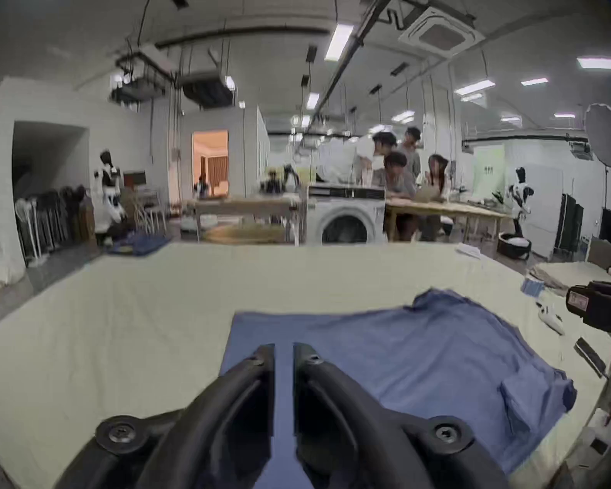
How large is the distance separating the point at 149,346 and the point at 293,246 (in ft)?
2.537

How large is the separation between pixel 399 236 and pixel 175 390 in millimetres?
2419

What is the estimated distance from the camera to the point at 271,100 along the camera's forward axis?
7715 millimetres

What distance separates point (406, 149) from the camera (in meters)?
2.467

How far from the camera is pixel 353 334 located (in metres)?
0.415

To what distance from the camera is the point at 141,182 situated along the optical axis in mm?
4221

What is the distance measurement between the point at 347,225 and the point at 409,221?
1060 mm

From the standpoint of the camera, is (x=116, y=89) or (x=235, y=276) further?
(x=116, y=89)

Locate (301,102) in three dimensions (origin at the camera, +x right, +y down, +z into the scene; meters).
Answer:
(-0.028, -5.862, 7.928)

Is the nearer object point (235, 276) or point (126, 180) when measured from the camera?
point (235, 276)

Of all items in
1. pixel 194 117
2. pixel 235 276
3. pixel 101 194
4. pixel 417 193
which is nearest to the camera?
pixel 235 276

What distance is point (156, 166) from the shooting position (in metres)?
4.754

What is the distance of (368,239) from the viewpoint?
1.621 metres

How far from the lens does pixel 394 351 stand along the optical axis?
0.368 m

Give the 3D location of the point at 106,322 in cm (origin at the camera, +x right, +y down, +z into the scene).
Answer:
(-45.3, 18.3, 34.2)

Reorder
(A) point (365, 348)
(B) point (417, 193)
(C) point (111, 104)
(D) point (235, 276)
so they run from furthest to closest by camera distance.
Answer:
(C) point (111, 104) > (B) point (417, 193) > (D) point (235, 276) > (A) point (365, 348)

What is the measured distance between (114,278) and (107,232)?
304.6 centimetres

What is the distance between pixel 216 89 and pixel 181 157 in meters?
2.331

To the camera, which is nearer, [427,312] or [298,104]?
[427,312]

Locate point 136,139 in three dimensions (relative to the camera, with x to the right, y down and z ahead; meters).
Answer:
(-4.294, -2.795, 4.125)

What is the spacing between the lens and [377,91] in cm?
782.7

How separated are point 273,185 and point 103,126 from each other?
430.2 centimetres

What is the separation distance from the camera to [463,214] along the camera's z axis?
1.650m
